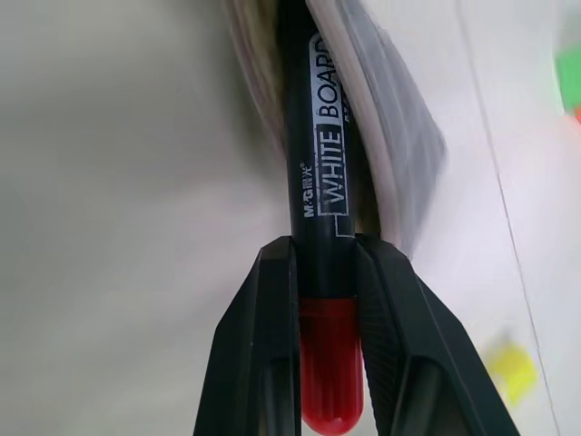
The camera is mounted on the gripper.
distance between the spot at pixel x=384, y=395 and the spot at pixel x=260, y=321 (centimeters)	2.9
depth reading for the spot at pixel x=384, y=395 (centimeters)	6.9
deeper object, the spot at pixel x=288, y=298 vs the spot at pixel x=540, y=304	spot at pixel x=540, y=304
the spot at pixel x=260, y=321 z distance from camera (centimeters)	6.6
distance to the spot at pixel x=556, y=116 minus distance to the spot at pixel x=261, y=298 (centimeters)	28.9
